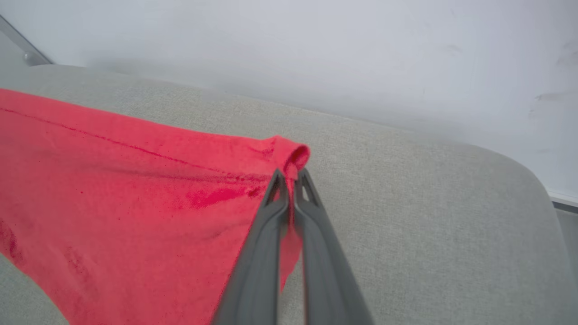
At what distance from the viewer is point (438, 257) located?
253mm

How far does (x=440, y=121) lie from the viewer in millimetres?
480

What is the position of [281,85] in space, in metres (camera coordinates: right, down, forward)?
(-0.016, -0.177, 0.524)

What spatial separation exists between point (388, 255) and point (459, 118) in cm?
38.0

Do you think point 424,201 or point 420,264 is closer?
point 420,264

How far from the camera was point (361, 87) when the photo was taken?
470mm

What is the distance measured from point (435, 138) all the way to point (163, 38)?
0.60m

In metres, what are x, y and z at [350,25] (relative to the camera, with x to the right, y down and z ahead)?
(0.107, -0.231, 0.374)

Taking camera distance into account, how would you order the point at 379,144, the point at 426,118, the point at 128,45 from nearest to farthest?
the point at 379,144 < the point at 426,118 < the point at 128,45

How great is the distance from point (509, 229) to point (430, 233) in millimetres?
114

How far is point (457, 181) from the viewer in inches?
12.16

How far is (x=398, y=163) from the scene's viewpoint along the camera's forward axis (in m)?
0.32

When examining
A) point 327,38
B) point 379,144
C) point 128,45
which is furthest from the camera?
point 128,45

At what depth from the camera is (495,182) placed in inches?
12.31

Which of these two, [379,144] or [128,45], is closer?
[379,144]

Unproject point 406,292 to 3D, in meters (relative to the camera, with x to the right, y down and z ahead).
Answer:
(0.129, 0.144, 0.235)

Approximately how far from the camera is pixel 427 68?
395mm

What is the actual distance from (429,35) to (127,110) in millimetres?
529

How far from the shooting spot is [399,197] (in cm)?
29.1

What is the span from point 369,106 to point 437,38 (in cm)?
18.0

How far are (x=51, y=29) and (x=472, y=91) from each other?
107.2cm

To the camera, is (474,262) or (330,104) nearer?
(474,262)

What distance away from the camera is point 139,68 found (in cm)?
61.9
